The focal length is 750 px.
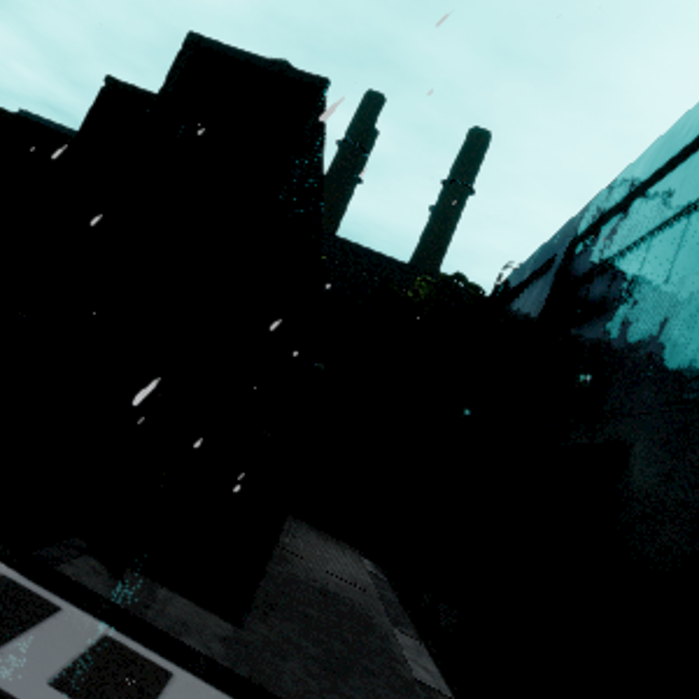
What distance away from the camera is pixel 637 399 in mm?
12067

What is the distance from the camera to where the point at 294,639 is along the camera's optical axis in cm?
1133

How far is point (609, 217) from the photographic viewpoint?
17.9 m

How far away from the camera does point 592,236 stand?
1891 cm

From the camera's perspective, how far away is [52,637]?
737 centimetres

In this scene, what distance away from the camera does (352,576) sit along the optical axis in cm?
2115

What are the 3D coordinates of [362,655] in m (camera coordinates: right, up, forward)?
(0.02, -4.70, 12.60)

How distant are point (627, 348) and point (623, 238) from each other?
3805mm

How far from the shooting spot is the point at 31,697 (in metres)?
6.02

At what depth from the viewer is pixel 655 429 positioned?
36.1 feet

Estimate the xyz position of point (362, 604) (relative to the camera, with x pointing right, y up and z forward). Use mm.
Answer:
(46, -5461, 17503)

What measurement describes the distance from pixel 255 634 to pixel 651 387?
6.50 metres

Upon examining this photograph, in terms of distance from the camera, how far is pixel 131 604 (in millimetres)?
8828

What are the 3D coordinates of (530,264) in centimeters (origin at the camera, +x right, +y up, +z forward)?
(525, 278, 2440)
